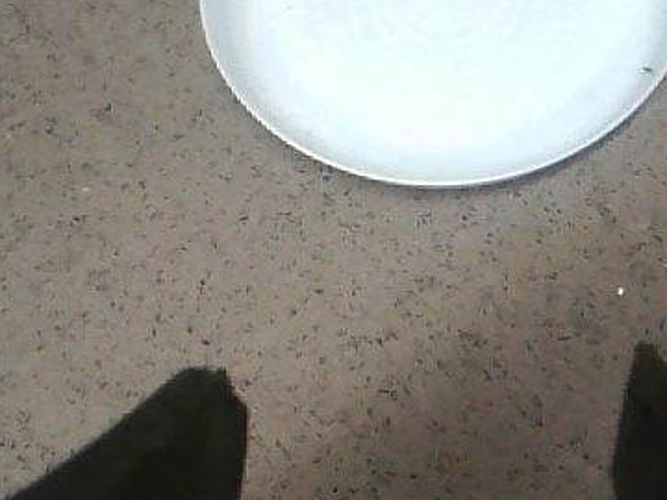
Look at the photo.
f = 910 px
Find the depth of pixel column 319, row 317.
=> Approximately 0.309 m.
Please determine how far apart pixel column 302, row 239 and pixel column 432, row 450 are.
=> Approximately 0.086 m.
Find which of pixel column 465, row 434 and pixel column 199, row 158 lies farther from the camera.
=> Pixel column 199, row 158.
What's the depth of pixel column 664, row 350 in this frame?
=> Approximately 0.286 m.
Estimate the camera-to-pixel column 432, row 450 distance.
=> Approximately 0.287 m.
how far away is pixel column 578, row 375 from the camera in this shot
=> Approximately 0.288 m.
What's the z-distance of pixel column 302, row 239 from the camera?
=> Approximately 0.321 m.
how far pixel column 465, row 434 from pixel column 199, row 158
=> Approximately 0.140 m.
